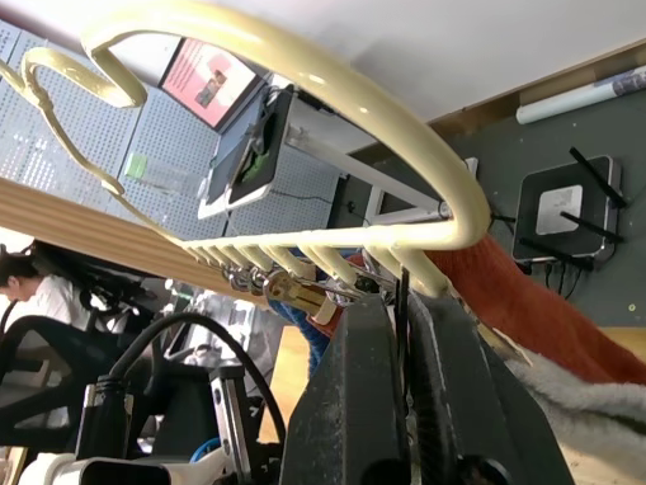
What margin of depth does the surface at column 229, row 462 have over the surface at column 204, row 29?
approx. 0.125 m
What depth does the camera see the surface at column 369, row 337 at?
approx. 0.076 m
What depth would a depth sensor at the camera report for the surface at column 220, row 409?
approx. 0.200 m
